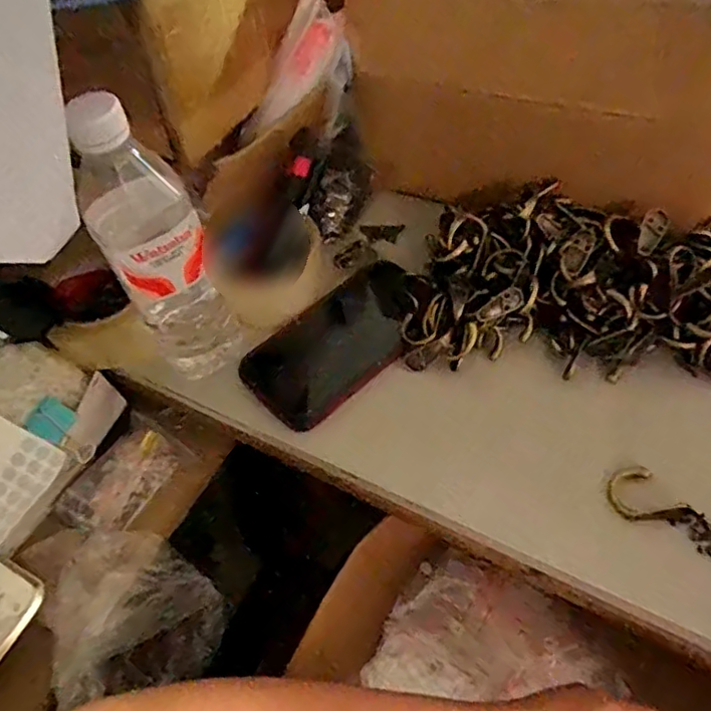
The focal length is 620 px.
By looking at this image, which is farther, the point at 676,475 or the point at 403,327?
the point at 403,327

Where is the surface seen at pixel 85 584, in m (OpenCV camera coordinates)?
(-0.199, 0.169, 0.457)

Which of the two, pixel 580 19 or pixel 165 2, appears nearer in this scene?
pixel 165 2

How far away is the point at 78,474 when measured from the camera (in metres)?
0.514

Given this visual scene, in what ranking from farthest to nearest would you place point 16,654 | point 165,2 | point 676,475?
1. point 16,654
2. point 676,475
3. point 165,2

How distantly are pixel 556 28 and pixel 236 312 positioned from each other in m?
0.319

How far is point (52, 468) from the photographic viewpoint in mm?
456

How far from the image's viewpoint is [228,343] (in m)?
0.487

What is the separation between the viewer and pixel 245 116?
454 mm

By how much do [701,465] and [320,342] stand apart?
27.6 cm

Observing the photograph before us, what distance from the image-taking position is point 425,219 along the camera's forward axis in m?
0.574

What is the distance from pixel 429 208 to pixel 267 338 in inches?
8.06

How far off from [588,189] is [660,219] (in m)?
0.080

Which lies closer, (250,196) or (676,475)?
(676,475)

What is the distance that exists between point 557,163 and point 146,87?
1.115 ft

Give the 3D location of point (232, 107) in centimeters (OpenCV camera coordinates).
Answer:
(-8.8, -17.7, 44.0)

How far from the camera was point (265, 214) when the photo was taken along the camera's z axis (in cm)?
47.9

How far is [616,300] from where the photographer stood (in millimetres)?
455

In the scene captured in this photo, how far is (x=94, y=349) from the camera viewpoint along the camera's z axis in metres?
0.501

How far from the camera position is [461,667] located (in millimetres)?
496

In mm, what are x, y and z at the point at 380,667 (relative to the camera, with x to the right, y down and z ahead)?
(19, 244, 495)

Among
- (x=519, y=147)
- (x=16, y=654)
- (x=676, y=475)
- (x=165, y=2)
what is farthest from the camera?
(x=519, y=147)

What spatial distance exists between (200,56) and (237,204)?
10.7 cm
